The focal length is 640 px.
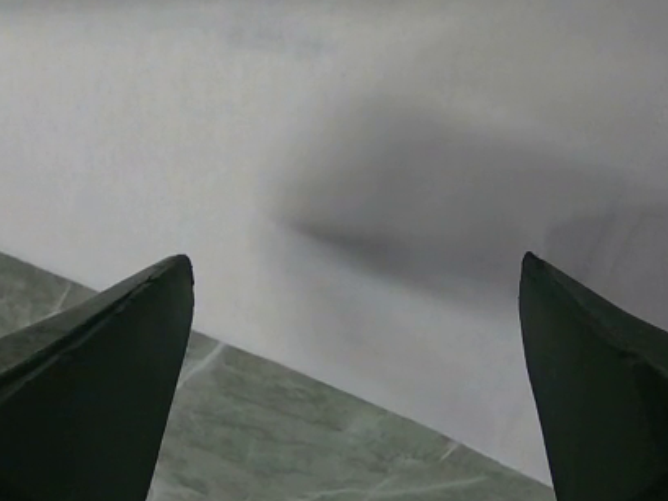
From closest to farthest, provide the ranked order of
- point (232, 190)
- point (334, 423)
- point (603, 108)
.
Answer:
1. point (603, 108)
2. point (232, 190)
3. point (334, 423)

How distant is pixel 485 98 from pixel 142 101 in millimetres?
90

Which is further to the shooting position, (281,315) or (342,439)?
(342,439)

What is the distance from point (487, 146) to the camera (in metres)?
0.147

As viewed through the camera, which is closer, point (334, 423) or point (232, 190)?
point (232, 190)

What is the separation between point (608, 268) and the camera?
0.153m

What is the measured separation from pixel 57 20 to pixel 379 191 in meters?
0.094

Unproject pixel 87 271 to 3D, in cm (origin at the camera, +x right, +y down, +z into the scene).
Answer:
(-7.9, 0.6, 21.2)

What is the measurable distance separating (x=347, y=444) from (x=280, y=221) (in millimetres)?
85

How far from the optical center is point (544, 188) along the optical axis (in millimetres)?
148

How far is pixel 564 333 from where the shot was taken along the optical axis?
110 mm

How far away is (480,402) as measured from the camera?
7.33 inches

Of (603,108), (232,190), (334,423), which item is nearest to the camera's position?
(603,108)

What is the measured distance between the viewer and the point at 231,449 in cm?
23.9

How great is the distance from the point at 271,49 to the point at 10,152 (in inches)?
3.73

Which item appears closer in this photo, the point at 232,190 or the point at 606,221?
the point at 606,221

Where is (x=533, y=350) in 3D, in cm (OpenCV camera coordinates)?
(4.1, 2.0, 13.3)

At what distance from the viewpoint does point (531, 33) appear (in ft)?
0.428

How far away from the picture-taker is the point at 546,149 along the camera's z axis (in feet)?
0.468

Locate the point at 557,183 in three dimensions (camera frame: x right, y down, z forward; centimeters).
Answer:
(5.2, -1.6, 14.6)

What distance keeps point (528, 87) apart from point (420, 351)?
0.269 feet

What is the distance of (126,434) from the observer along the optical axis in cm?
11.6

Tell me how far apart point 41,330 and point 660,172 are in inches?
4.96
